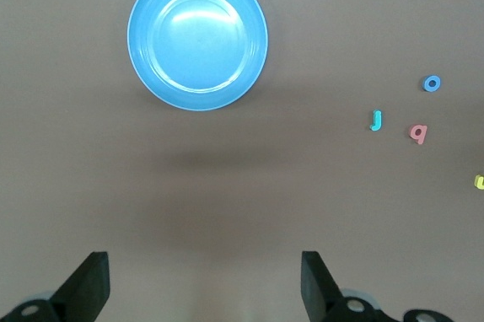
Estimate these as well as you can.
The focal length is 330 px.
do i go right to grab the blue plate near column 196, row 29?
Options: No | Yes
No
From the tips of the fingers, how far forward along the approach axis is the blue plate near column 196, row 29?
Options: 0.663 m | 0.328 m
0.328 m
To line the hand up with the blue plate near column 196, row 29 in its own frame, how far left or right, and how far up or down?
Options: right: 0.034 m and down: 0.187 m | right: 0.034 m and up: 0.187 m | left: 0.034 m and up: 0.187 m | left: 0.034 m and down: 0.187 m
left: 0.034 m and up: 0.187 m
